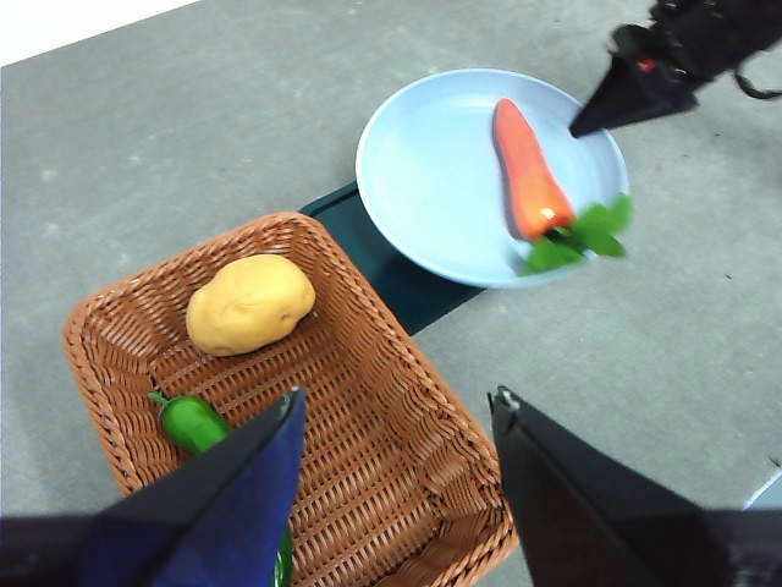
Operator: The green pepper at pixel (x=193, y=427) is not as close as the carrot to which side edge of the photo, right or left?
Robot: right
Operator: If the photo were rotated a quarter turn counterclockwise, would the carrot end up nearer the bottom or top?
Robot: top
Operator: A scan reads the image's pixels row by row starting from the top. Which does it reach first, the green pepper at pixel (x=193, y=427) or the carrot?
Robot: the carrot
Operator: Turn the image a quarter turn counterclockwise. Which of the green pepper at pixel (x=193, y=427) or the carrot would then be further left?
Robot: the carrot
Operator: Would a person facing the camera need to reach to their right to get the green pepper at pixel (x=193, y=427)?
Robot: yes
